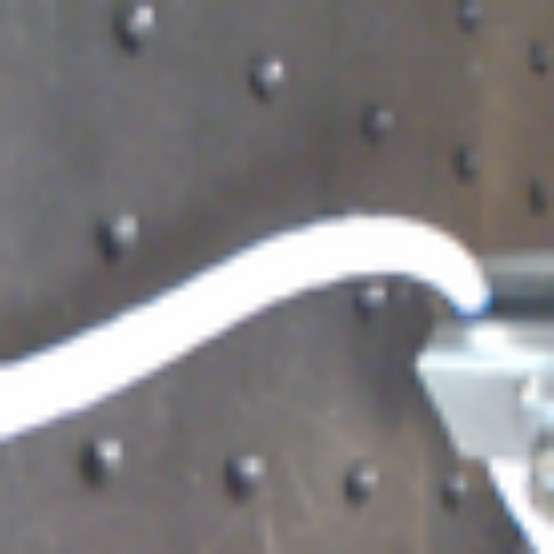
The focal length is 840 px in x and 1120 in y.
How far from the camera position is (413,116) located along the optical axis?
0.533 feet

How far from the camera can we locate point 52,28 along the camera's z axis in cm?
12.0

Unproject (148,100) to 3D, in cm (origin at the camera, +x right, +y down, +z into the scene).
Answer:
(-2.0, -2.1, 12.9)

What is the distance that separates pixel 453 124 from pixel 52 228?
0.087 meters

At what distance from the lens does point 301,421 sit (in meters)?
0.142

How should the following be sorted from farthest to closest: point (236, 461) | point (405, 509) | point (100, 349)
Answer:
1. point (405, 509)
2. point (236, 461)
3. point (100, 349)

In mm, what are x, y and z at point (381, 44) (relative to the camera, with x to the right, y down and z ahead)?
(20, -34, 159)

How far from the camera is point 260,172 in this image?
14.0 cm

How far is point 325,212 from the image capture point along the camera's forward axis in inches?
5.82

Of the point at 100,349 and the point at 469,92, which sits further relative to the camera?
the point at 469,92

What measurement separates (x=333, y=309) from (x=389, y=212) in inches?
0.77

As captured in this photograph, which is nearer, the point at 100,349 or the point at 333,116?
the point at 100,349

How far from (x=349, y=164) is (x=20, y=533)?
0.249 feet

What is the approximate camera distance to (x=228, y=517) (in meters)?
0.132

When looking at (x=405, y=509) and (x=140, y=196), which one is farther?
(x=405, y=509)

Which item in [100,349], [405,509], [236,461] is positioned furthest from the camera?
[405,509]

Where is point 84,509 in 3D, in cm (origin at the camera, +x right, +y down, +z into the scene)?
(-2.8, 2.5, 11.8)

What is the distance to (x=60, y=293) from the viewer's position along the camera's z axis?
119 mm

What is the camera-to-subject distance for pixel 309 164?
0.147 metres

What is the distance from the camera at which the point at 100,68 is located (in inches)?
4.91
